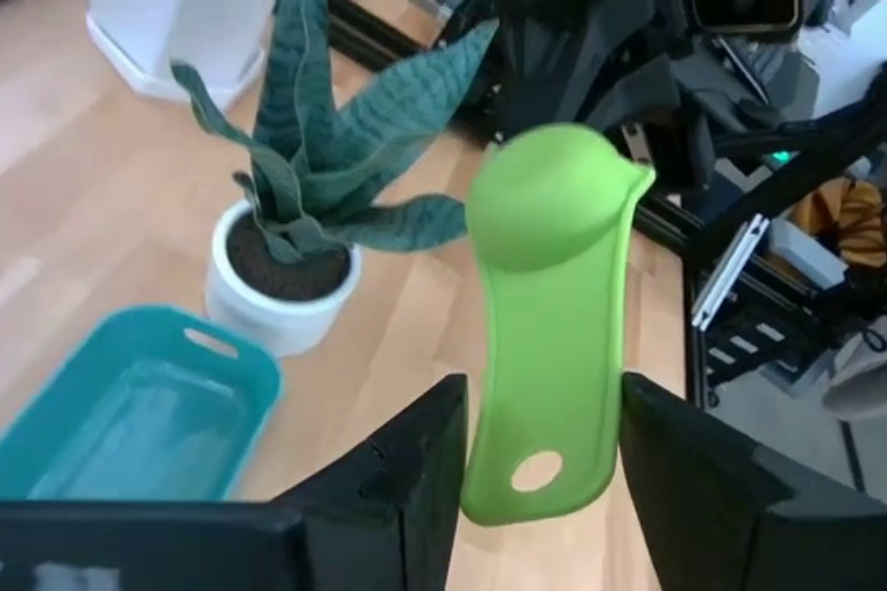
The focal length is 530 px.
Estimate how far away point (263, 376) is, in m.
0.34
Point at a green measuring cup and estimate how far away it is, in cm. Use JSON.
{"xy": [557, 187], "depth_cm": 11.0}
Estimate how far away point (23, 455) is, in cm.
27.1
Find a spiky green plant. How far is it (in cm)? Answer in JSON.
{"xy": [330, 155], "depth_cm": 31.2}
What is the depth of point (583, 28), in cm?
21.2
